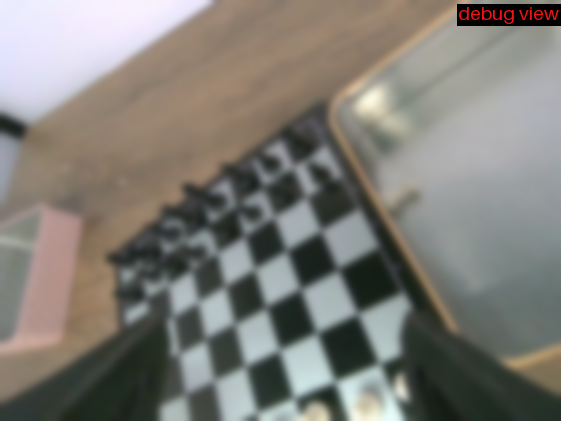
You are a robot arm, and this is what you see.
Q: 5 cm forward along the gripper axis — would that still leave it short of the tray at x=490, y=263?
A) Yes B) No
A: A
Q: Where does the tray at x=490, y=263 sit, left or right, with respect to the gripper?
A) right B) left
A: A
